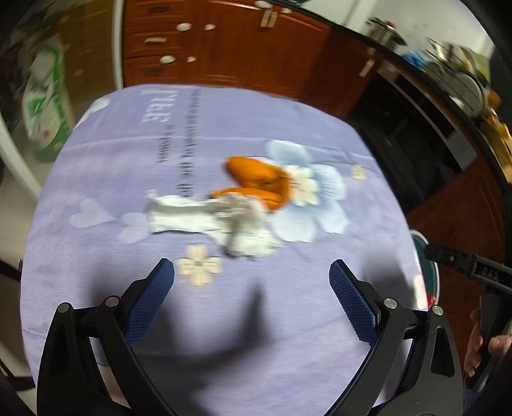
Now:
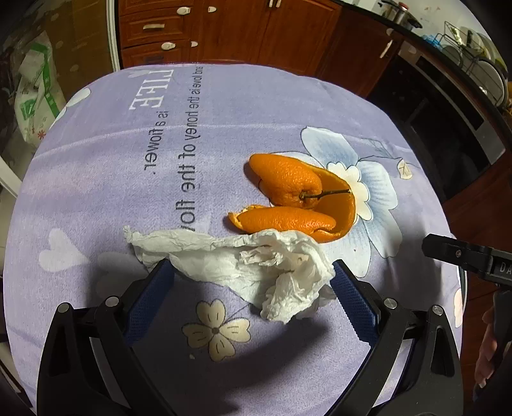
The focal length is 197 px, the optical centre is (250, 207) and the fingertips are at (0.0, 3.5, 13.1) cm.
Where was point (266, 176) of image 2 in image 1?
[238, 170]
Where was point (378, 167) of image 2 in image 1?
[329, 169]
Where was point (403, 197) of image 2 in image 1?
[353, 193]
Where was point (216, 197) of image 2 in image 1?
[205, 182]
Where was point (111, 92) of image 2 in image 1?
[127, 106]
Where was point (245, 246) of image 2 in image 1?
[221, 207]
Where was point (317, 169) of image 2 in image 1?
[275, 168]
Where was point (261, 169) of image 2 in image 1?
[235, 166]
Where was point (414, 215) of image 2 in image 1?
[363, 207]
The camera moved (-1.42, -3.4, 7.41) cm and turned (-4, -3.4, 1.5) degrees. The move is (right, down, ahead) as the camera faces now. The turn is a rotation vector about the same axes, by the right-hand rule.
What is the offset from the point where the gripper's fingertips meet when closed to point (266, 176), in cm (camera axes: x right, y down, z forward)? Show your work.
Same point in image 1: (238, 170)
Lens distortion: small
Corrected for the turn = (238, 170) rotated by (4, 3.4, -1.5) degrees = (248, 156)
Shift in y = 156 − 176 = -20 px
Pixels from centre = 156 − 207 = -51 px
Depth = (focal length × move down − pixels from centre × move ahead) ÷ shift = (197 × (-3.4) − (-51) × 7.41) ÷ (-20) = (-669.8 − (-377.91)) ÷ (-20) = -291.89 ÷ (-20) = 14.6 cm
Right of the camera = (x − centre x) × depth ÷ focal length = (266 − 250) × 14.6 ÷ 197 = 1.2 cm
Down from the camera = (y − centre y) × depth ÷ focal length = (176 − 207) × 14.6 ÷ 197 = -2.3 cm
Offset = (right, down, depth) − fingertips = (1.2, -2.3, 14.6) − (0.0, 3.5, 13.1) = (1.2, -5.8, 1.5) cm
Between the fingers? no
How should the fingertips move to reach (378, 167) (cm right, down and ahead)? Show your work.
Same point in image 1: (329, 169)
Lens distortion: too large to triangulate
Depth ≈ 19.9 cm
Right of the camera ≈ 15.5 cm
Down from the camera ≈ -4.9 cm
Offset = (right, down, depth) − fingertips = (15.5, -4.9, 19.9) − (0.0, 3.5, 13.1) = (15.5, -8.4, 6.8) cm
Between the fingers? no
